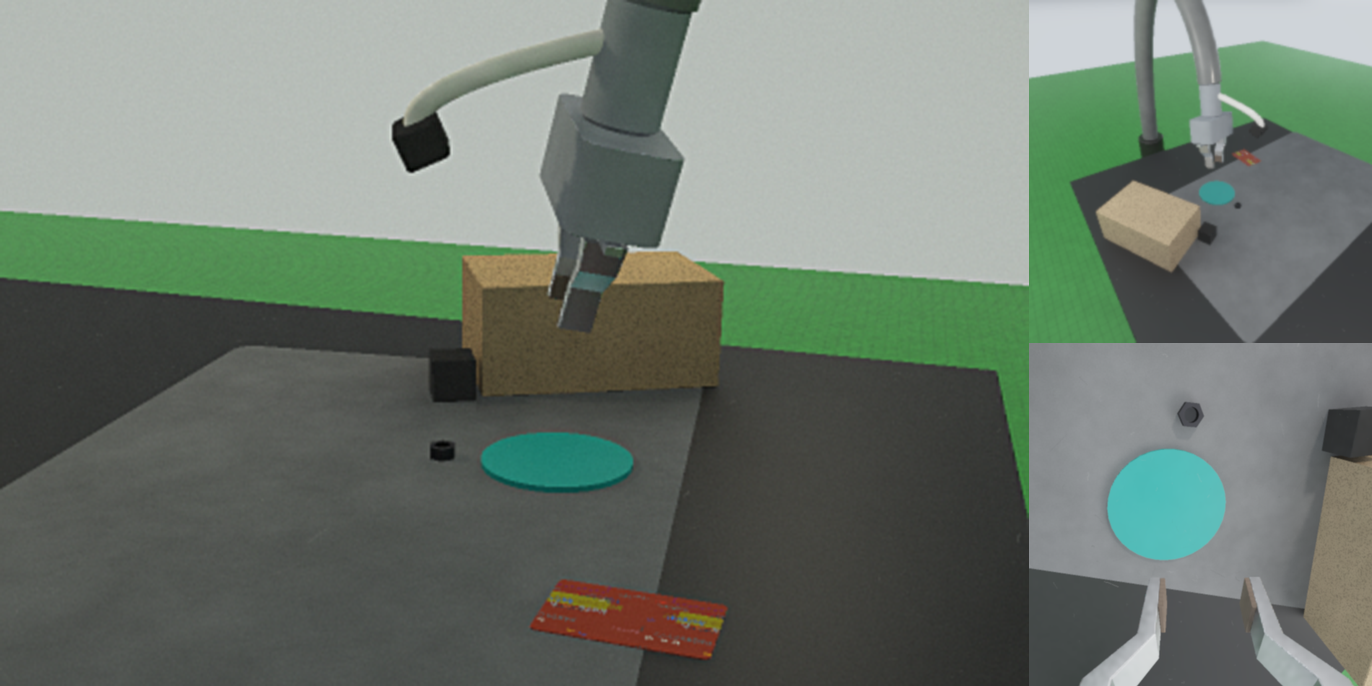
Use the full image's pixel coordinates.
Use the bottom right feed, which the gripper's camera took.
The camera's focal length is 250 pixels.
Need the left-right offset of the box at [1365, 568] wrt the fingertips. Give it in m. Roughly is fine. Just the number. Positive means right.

0.13

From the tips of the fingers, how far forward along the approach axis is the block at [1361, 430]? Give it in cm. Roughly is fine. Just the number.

10

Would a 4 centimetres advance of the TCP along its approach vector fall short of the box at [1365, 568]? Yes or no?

Yes.

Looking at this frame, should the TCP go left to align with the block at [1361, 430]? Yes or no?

No.

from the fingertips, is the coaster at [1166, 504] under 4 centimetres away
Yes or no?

No.

